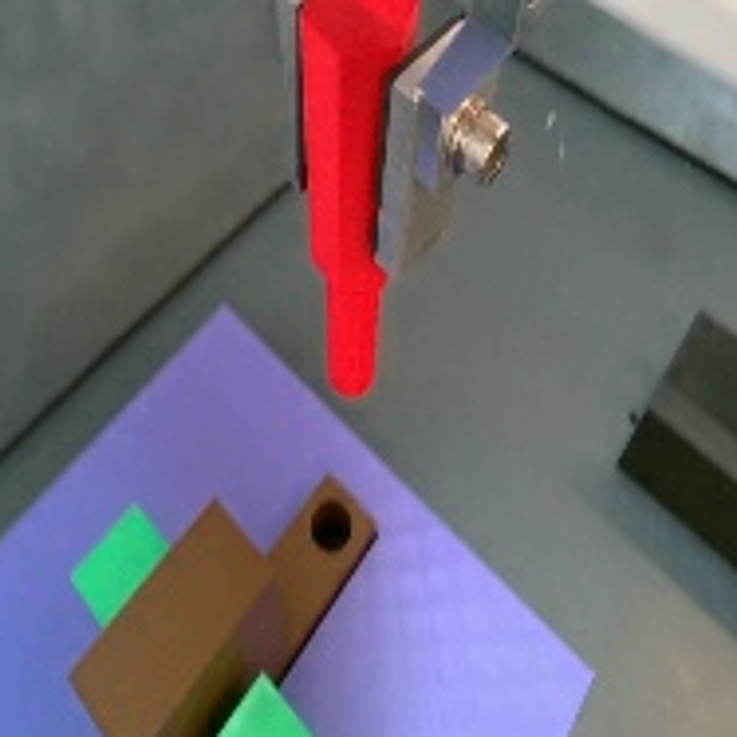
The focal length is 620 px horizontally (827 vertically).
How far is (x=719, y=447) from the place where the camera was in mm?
334

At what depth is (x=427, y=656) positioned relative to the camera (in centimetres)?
27.1

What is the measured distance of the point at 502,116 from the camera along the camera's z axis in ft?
1.712

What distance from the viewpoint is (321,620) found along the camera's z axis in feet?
0.911

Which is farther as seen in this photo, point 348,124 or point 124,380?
point 124,380

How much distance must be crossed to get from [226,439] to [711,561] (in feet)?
0.887

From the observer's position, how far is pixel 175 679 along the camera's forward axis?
18.4cm

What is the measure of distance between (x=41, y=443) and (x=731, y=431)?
41.6 centimetres

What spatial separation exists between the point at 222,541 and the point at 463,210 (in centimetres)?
32.1

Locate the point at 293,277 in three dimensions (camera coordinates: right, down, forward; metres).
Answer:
(-0.053, -0.048, 0.430)

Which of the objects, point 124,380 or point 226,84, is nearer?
point 124,380

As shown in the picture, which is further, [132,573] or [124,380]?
[124,380]

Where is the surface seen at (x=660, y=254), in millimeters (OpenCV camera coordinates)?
(212, -63, 461)

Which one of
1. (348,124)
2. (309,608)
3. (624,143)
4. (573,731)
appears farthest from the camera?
(624,143)

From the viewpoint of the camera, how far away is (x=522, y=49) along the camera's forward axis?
0.558 m

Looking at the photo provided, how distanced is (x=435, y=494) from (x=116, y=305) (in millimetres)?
220

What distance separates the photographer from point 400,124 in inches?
4.38

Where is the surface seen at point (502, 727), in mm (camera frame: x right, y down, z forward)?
(54, 109, 261)

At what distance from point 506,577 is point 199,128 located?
0.294 m

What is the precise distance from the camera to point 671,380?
0.387 meters

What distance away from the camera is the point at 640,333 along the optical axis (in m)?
0.427

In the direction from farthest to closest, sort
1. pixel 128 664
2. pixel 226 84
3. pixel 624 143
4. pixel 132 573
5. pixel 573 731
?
pixel 624 143, pixel 226 84, pixel 573 731, pixel 132 573, pixel 128 664

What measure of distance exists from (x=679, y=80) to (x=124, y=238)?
0.441 meters
